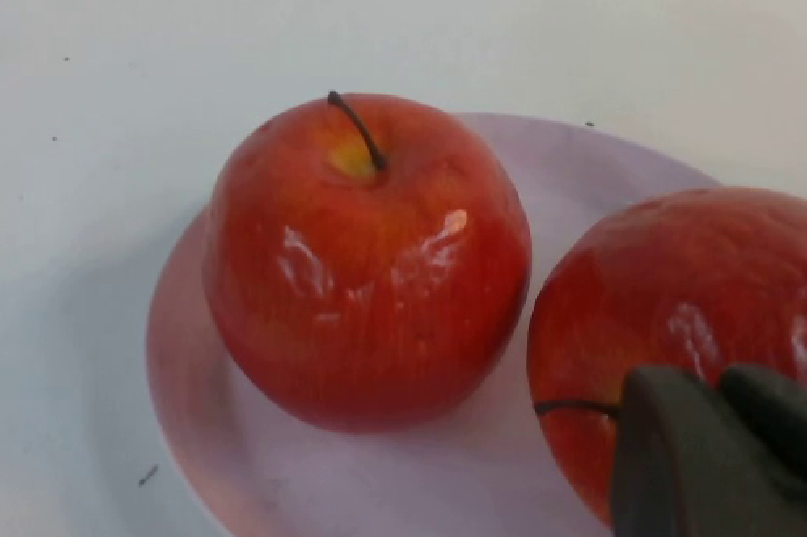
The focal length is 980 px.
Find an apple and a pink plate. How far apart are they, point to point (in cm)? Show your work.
Apple: at (369, 251), depth ≈ 20.7 cm
Pink plate: at (455, 510), depth ≈ 23.4 cm
Difference across the image ≈ 6.6 cm
Depth difference = 23.4 - 20.7 = 2.7 cm
Distance = √(difference across the image² + depth difference²) = √(6.6² + 2.7²) = 7.1 cm
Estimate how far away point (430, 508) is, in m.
0.234
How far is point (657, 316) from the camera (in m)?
0.186
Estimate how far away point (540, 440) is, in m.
0.249
